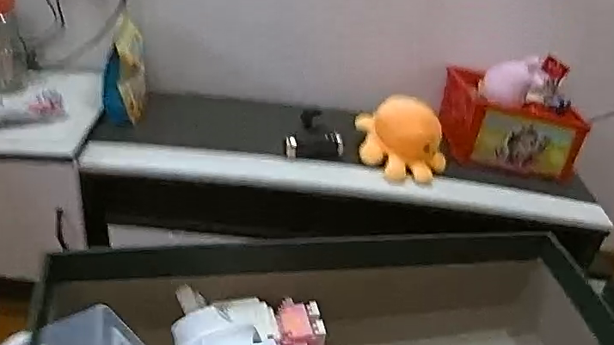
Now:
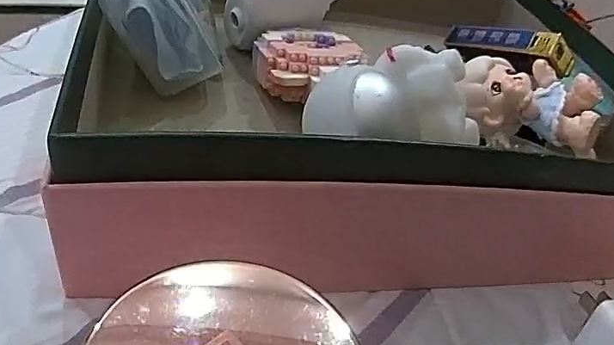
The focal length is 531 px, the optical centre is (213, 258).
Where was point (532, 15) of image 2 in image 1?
[565, 296]
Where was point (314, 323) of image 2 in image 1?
out of view
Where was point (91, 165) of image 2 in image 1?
out of view
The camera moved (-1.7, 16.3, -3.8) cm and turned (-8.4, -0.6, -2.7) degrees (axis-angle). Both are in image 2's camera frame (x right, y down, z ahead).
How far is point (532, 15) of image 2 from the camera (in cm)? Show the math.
Same point in image 1: (565, 296)
Lens distortion: too large to triangulate
Depth ≈ 28.8 cm
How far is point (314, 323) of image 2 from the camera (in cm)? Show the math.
Same point in image 1: out of view, so can't triangulate
Depth ≈ 8.4 cm
